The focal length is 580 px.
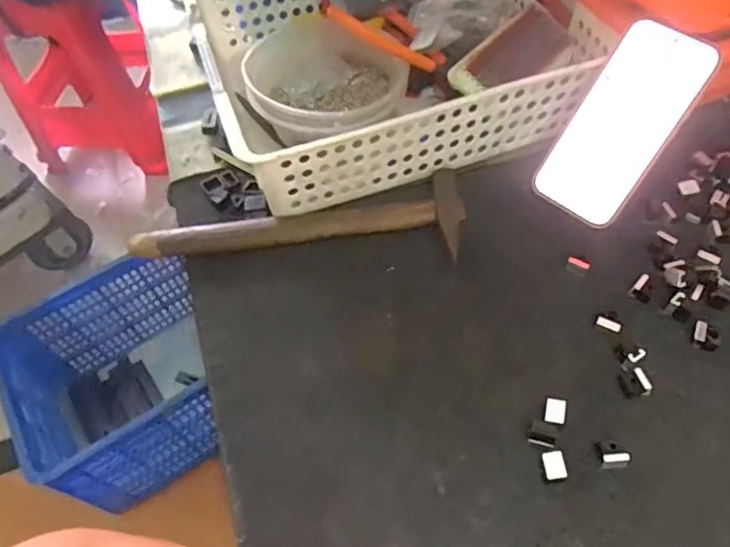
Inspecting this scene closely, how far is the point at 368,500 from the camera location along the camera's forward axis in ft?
1.22

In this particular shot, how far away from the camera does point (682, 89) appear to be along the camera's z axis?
43.4cm

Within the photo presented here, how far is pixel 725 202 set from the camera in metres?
0.46

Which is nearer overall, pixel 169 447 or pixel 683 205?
pixel 683 205

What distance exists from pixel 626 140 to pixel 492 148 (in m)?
0.11

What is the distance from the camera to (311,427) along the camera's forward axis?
15.89 inches

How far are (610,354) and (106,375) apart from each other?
43.55 inches

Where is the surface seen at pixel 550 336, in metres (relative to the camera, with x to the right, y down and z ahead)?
(0.137, 0.047, 0.417)

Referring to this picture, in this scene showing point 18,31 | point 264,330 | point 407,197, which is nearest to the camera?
point 264,330

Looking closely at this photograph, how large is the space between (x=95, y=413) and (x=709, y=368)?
119.9 cm

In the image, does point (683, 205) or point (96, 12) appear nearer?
point (683, 205)

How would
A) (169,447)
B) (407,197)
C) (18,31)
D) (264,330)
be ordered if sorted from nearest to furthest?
1. (264,330)
2. (407,197)
3. (169,447)
4. (18,31)

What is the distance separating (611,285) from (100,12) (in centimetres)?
137.3

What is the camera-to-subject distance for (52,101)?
1.60 metres

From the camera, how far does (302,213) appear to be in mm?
501

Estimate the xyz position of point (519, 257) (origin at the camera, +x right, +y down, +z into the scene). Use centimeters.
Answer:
(12.3, -1.3, 45.3)

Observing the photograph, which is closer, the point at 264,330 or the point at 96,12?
the point at 264,330

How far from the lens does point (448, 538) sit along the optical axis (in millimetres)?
352

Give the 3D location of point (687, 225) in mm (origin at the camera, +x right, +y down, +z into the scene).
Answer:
(265, -40, 460)

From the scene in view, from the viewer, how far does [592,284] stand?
43.7cm

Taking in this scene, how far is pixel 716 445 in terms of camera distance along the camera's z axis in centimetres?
36.9

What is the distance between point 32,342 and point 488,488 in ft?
3.30

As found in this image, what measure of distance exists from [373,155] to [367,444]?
0.23 m
